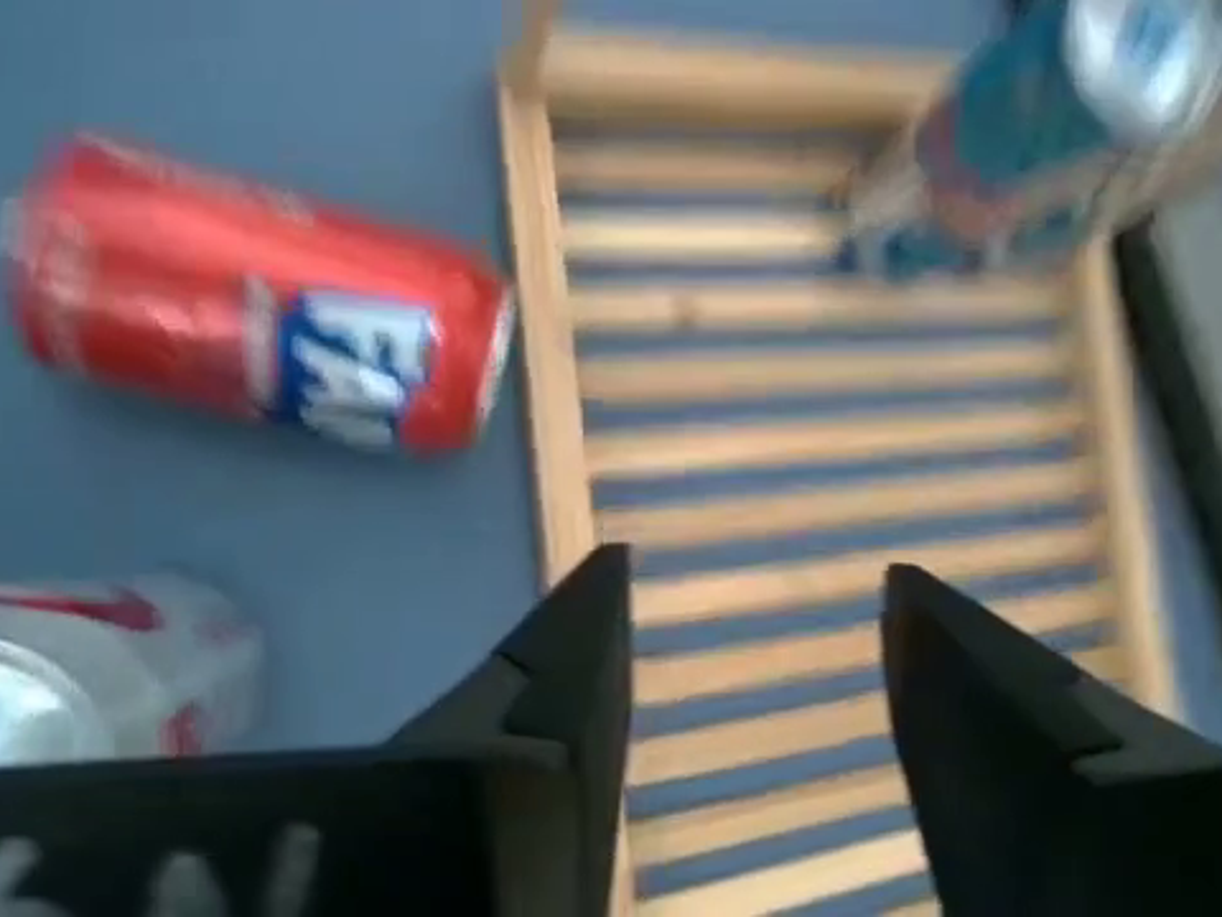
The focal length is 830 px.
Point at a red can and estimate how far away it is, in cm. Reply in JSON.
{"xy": [212, 294], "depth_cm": 21.4}
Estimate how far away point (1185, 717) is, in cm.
34.3
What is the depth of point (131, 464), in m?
0.262
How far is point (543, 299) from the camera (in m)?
0.279
